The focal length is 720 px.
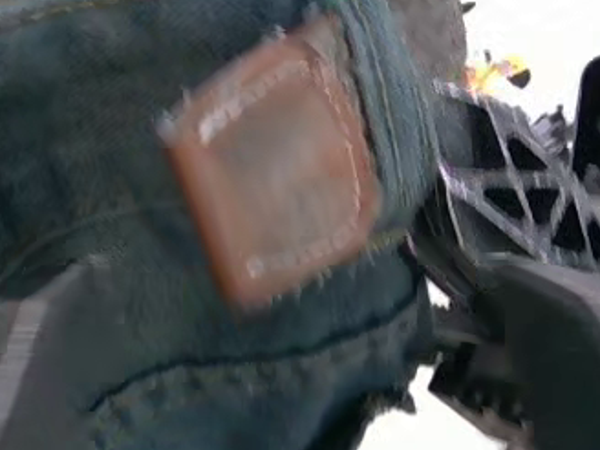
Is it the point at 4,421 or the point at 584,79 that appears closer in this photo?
the point at 4,421

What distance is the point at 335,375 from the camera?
0.472 feet

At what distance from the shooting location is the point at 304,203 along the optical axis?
10.7cm

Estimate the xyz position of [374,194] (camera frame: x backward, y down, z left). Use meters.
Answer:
(-0.113, -0.005, -0.011)

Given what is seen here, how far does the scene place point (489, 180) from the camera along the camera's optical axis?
0.468ft

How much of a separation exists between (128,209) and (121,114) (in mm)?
15

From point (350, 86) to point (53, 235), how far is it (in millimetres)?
51

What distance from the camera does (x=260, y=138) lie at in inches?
4.00

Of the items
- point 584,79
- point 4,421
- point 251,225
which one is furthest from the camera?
point 584,79

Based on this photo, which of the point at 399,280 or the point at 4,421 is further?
the point at 399,280

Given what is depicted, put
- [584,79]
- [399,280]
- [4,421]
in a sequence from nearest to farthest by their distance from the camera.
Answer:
[4,421], [399,280], [584,79]

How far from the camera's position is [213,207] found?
10.0 cm

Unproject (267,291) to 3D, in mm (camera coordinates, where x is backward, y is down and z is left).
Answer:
(-107, 10, 5)

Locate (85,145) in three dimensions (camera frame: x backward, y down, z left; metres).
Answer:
(-0.109, -0.012, 0.033)

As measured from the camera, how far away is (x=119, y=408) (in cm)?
11.5

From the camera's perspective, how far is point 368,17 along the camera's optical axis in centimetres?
11.0

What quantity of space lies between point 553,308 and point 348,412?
77 millimetres

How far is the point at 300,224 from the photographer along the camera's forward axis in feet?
0.35

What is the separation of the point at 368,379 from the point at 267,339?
2.8cm

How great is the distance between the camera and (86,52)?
104 millimetres

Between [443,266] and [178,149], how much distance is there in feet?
0.22

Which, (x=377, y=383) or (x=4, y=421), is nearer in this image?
(x=4, y=421)
